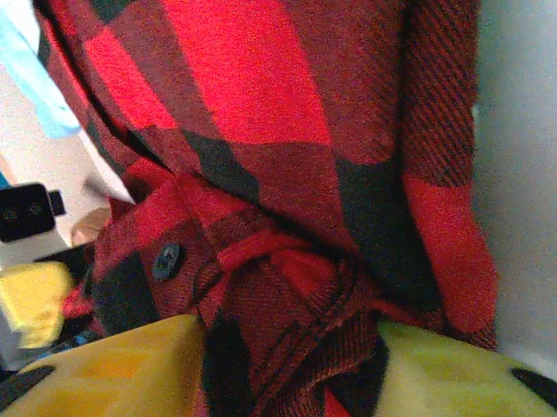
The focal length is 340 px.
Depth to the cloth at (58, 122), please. 15.8in.
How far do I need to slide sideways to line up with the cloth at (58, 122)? 10.3in to the left, roughly.
